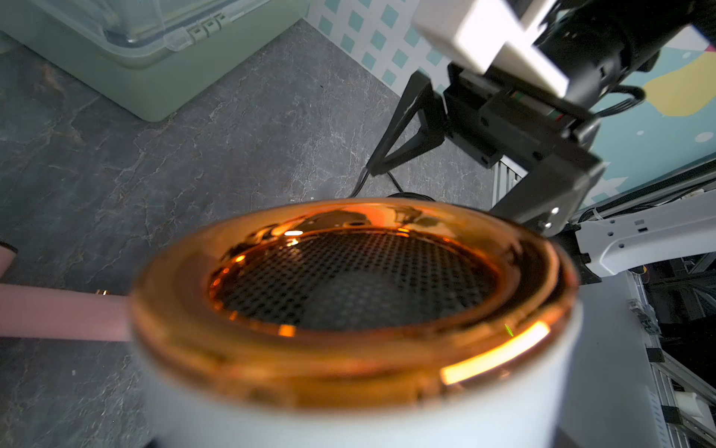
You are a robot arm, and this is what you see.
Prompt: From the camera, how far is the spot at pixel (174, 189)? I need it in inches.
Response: 11.6

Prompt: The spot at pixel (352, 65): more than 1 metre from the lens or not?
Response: No.

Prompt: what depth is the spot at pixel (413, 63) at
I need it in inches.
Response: 22.2

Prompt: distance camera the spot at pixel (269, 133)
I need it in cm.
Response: 38.4

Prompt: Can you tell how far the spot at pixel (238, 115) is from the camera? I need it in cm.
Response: 37.2

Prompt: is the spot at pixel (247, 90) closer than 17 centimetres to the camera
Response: No.

